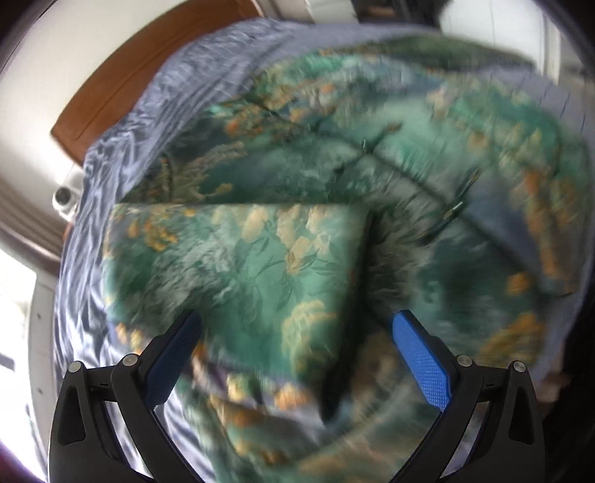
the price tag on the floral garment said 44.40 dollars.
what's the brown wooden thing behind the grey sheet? it looks like the headboard of a bed.
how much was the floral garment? 44.40 dollars
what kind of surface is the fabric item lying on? it's lying on a bed with a shiny grey sheet.
The spot at (x=242, y=260) — depth? The camera depth at the spot at (x=242, y=260) is 16.6 centimeters.
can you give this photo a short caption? gripper over a green floral garment
